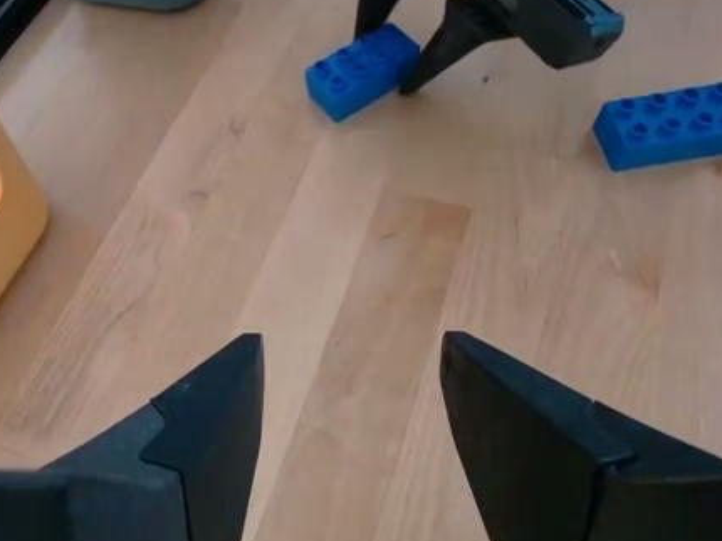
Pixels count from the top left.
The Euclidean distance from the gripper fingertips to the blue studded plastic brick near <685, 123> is 25.7 centimetres.
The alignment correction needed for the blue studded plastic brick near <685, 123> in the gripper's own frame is 18.0 centimetres to the right and 3.2 centimetres up.
